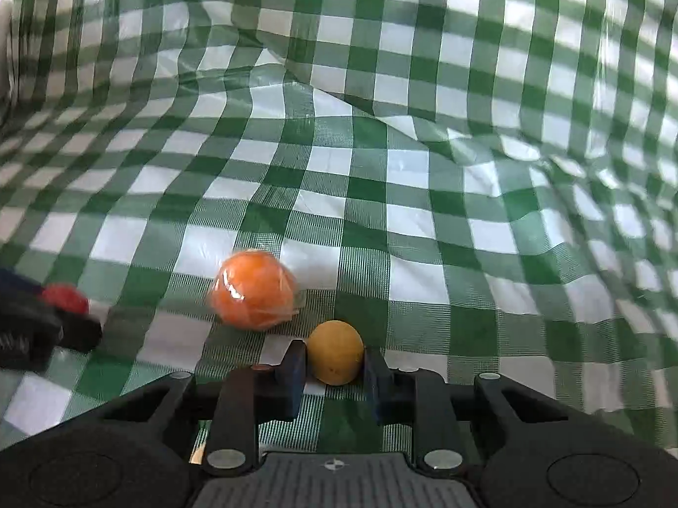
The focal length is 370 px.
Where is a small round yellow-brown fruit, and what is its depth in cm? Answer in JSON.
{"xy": [335, 348], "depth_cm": 13.0}
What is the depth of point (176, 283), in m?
0.179
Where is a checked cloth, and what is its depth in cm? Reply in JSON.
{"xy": [477, 141], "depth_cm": 28.6}
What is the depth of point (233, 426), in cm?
6.9
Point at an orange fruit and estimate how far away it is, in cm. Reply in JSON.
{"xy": [254, 290], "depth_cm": 15.2}
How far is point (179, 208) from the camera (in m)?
0.212
